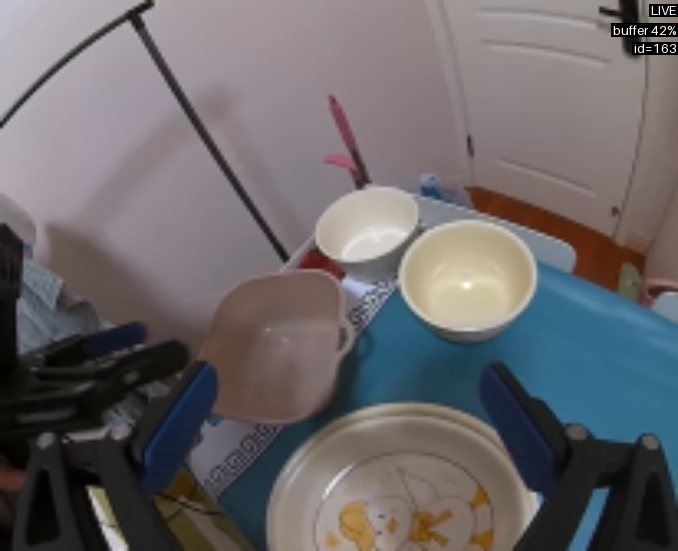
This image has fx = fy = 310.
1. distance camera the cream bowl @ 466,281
9.7 inches
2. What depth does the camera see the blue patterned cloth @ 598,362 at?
6.5 inches
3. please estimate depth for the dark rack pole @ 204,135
15.0 inches
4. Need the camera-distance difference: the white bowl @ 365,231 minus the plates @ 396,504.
6.3 inches
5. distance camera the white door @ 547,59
22.1 inches
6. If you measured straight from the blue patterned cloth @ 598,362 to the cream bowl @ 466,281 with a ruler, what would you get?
5.2 inches
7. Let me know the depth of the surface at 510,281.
8.4 inches
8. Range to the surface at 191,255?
24.0 inches
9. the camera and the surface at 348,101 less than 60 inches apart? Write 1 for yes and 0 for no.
1
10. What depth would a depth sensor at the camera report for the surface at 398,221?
12.0 inches
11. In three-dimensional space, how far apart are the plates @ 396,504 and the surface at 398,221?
9.8 inches
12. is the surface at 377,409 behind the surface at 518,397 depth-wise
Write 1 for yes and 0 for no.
1
